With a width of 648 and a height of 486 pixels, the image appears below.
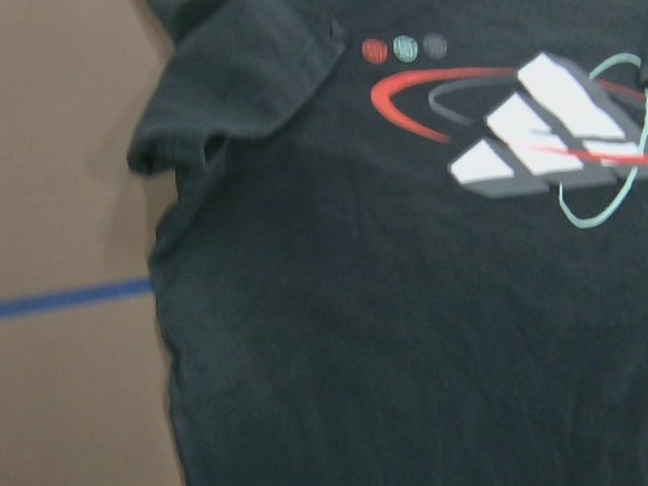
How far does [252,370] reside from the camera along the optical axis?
34.0cm

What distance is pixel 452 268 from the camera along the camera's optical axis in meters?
0.379

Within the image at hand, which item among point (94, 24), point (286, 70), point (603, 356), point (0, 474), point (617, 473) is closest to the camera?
point (0, 474)

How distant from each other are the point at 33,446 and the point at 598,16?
51.4 cm

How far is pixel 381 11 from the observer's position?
18.31 inches

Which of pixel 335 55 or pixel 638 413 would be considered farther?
pixel 335 55

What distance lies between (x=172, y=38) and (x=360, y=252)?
21.6 cm

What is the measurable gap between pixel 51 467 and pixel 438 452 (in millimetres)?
205

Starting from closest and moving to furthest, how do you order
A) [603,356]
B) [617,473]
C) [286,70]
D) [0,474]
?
[0,474] → [617,473] → [603,356] → [286,70]

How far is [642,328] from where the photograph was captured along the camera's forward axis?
384 mm

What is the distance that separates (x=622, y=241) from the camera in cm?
41.3

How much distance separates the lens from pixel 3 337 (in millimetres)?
335

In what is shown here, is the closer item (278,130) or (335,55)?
(278,130)

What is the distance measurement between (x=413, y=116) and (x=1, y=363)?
0.302 m

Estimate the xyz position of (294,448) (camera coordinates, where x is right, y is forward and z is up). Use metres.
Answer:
(-0.016, 0.321, -0.111)

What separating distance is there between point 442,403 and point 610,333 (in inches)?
4.85

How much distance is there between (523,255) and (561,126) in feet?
0.370

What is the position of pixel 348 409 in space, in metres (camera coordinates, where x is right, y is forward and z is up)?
(0.014, 0.334, -0.093)

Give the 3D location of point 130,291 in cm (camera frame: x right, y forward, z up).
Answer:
(-11.5, 35.6, -2.9)

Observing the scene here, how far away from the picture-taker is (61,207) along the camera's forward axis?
378 mm

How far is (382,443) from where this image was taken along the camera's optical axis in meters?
0.327

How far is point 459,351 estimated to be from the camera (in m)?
0.359

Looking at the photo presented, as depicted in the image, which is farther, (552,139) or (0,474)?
(552,139)
